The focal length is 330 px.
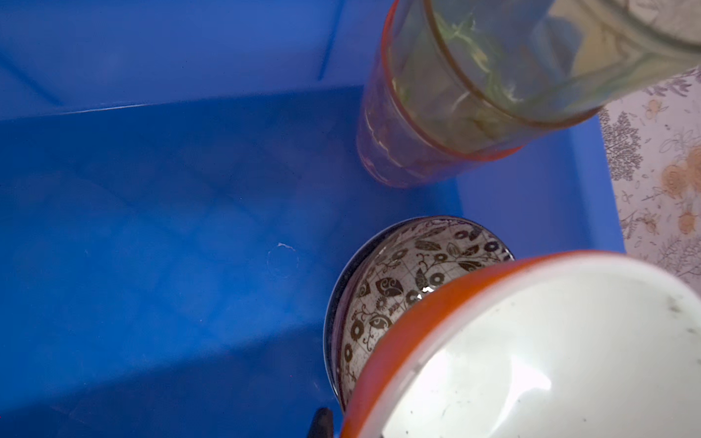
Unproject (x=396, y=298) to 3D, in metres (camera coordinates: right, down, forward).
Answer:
(0.020, 0.034, 0.147)

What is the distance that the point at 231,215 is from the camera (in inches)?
8.18

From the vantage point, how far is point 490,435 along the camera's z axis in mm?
124

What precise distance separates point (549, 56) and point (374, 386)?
0.284 ft

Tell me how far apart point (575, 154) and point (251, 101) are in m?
0.187

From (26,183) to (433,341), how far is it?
23.2 centimetres

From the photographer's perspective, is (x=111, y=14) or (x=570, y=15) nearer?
(x=570, y=15)

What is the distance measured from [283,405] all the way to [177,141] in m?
0.167

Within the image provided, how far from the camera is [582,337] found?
105 mm

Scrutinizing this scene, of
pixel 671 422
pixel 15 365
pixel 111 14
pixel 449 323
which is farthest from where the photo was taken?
pixel 15 365

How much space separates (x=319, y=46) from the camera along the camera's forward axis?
187 mm

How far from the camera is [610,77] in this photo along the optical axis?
84mm

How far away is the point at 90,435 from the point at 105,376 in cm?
3.0

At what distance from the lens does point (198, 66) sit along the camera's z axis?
0.583 feet

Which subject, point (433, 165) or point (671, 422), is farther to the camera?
point (433, 165)

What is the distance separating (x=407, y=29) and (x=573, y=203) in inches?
4.60

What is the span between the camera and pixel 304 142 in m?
0.224

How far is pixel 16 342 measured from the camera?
17.3 cm

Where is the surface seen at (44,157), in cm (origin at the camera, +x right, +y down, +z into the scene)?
(-17.2, -3.2, 18.6)

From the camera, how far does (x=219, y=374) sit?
0.643 ft

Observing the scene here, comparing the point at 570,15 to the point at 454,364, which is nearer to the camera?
the point at 570,15

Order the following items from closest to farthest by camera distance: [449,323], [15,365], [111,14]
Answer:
[449,323] < [111,14] < [15,365]

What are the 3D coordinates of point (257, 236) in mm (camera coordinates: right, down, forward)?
(-60, 11, 210)
